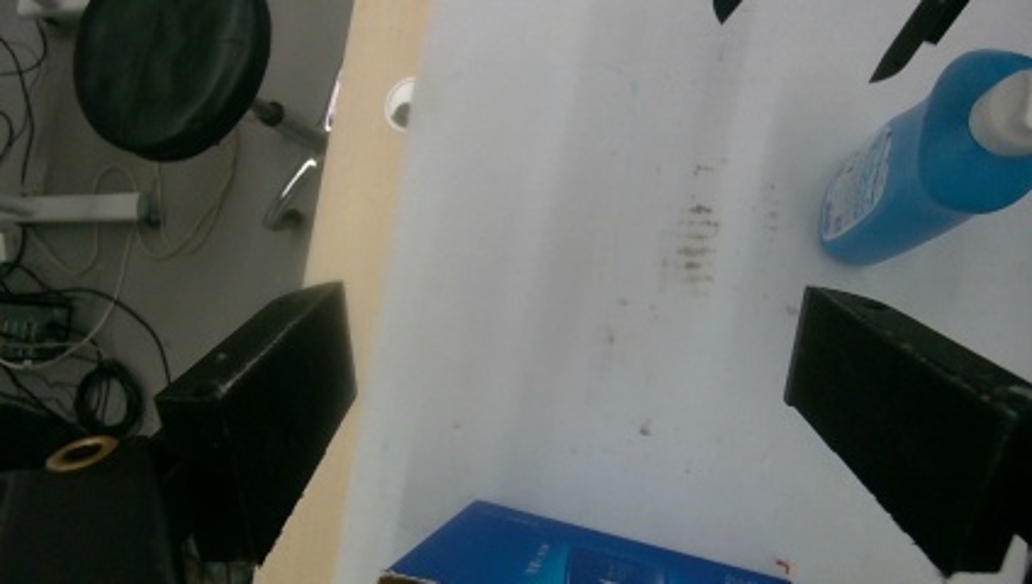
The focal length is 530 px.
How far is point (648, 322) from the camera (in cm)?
42.1
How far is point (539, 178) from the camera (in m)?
0.453
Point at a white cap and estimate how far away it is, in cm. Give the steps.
Position in the image: (1001, 113)
Edges: (1000, 83), (1000, 154)
Apparent size = 154 - 83 = 71 px
True size ~ 2.9 cm
Depth = focal length * true size / apparent size = 530 * 2.9 / 71 = 21.6 cm
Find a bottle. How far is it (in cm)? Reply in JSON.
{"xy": [940, 171], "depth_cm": 24.4}
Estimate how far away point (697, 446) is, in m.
0.404
